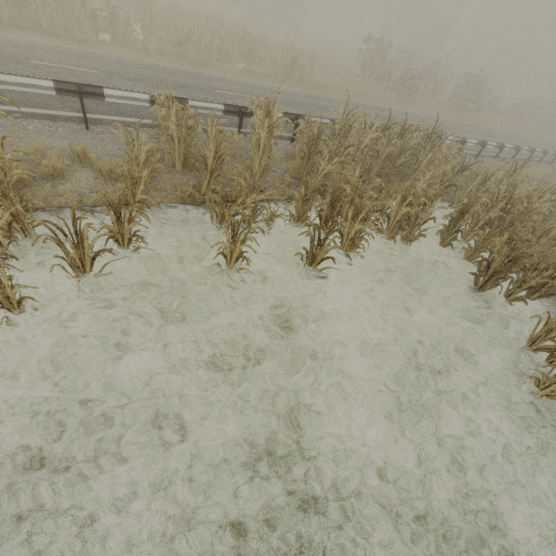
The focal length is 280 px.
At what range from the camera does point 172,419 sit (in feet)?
12.1

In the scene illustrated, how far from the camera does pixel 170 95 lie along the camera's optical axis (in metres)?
5.73

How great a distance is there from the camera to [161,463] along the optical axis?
10.9ft

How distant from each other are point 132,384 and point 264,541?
2485mm

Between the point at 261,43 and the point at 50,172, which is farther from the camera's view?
the point at 261,43

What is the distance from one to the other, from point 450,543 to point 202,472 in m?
3.16

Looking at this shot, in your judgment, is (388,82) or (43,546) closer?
(43,546)

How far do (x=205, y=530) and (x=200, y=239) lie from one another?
491 centimetres

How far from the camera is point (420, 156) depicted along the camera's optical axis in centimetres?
930

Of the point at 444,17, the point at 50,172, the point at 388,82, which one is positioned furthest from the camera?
the point at 444,17

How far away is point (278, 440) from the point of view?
382cm

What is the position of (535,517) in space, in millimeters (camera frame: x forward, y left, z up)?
(3744, -3469, -3223)

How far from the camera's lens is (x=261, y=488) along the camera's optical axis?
3.39 metres

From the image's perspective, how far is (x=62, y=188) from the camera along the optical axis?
5246 millimetres

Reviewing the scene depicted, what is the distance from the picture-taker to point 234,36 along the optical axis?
63.1 feet

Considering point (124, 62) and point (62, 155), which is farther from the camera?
point (124, 62)

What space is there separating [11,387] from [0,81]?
656cm

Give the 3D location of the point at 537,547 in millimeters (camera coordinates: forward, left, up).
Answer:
(3508, -3272, -3404)

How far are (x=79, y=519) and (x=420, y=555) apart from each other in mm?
3833

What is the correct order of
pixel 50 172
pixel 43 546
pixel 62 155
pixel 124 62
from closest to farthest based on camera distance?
pixel 43 546 < pixel 50 172 < pixel 62 155 < pixel 124 62

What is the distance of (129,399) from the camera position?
3.72m

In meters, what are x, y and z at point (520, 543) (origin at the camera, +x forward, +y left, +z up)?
(3.51, -3.07, -3.35)
